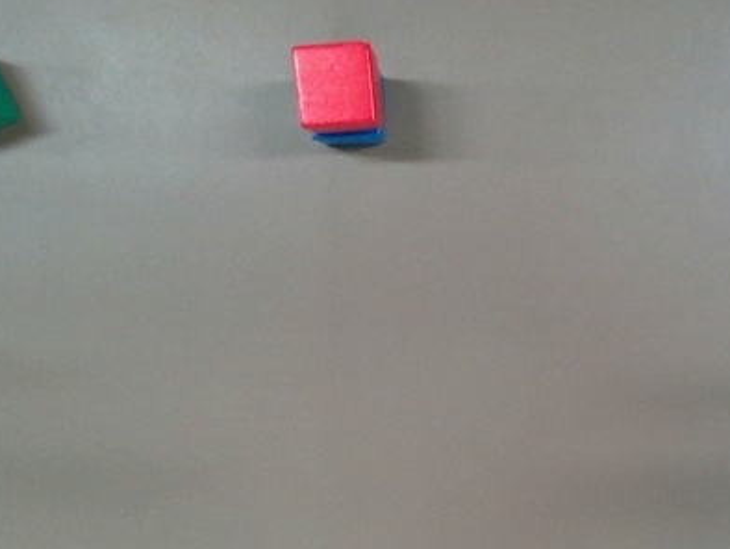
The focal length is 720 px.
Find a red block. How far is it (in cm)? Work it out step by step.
Location: (339, 84)
Edges: (333, 43), (343, 130)
Span in pixels = √((343 - 333)² + (130 - 43)²) = 88 px
Physical span ≈ 5.2 cm
Distance from the camera = focal length × physical span / span in pixels = 720 × 5.2 / 88 = 42.5 cm
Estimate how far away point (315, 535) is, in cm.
63.0
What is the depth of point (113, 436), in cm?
60.8
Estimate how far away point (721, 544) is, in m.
0.634
